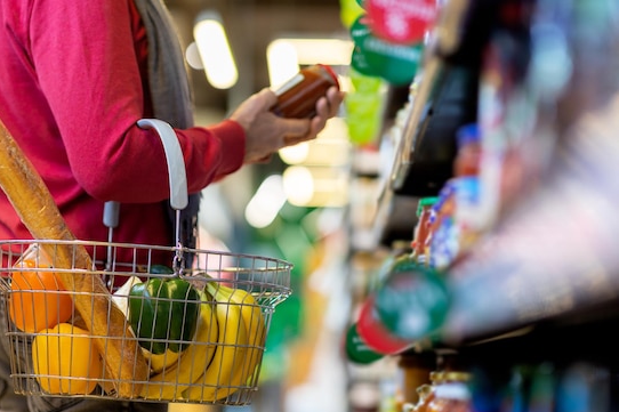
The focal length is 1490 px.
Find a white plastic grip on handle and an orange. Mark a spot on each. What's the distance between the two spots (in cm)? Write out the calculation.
White plastic grip on handle: pixel (171, 160), depth ≈ 201.5 cm
Orange: pixel (37, 297), depth ≈ 201.0 cm
Difference across the image ≈ 25.9 cm
Depth difference = 201.5 - 201.0 = 0.5 cm
Total distance = √(difference across the image² + depth difference²) = √(25.9² + 0.5²) = 25.9 cm
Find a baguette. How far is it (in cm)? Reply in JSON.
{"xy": [50, 228], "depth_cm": 201.3}
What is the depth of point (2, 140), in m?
2.00
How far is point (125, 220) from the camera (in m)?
2.23
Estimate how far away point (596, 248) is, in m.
1.42
